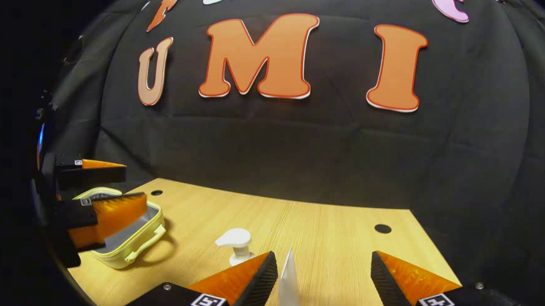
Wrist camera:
The estimated depth of point (197,234) from the camera is 48 cm.
Of point (153,143) and point (207,257), the one farther from the camera is point (153,143).
From the camera, point (289,195) is more distant than point (402,37) by 27 cm.
Point (430,70) has a depth from the camera of 42 cm.
The depth of point (230,162) is 69 cm.
The actual distance between point (153,143) and point (207,257) is close to 60 cm.
The distance of point (197,234) from point (430,70) is about 83 cm.
